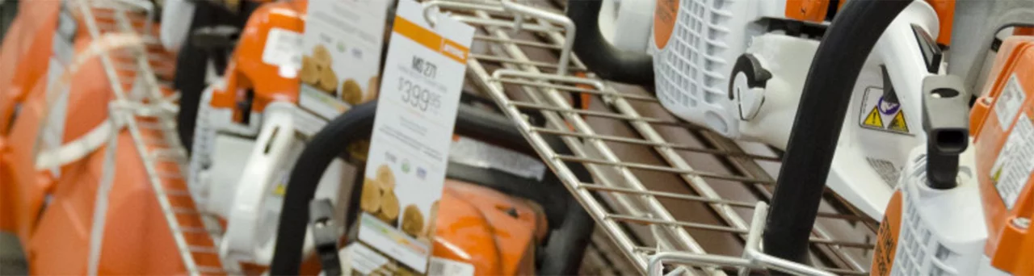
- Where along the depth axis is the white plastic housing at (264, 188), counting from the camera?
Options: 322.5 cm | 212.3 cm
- 212.3 cm
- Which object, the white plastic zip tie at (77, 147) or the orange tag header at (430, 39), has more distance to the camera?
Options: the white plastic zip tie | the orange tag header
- the white plastic zip tie
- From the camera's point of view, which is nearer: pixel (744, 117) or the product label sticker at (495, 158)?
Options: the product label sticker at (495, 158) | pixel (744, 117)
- pixel (744, 117)
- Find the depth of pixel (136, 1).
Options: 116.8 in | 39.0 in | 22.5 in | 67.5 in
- 116.8 in
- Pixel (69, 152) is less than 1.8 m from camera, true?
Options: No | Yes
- No
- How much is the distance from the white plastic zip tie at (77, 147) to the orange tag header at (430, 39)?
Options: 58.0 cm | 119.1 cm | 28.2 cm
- 119.1 cm
